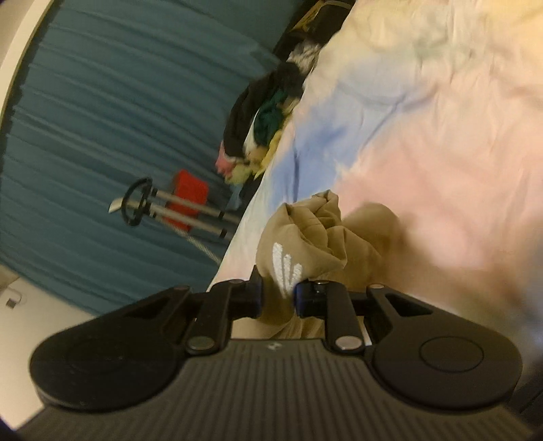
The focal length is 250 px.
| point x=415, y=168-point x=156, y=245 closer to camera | point x=415, y=168 |
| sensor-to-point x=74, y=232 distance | 144 cm |
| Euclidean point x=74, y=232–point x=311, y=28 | 199 cm |
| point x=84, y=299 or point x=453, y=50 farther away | point x=84, y=299 |
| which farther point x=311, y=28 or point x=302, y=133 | point x=311, y=28 |
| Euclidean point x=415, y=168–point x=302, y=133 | 32 cm |
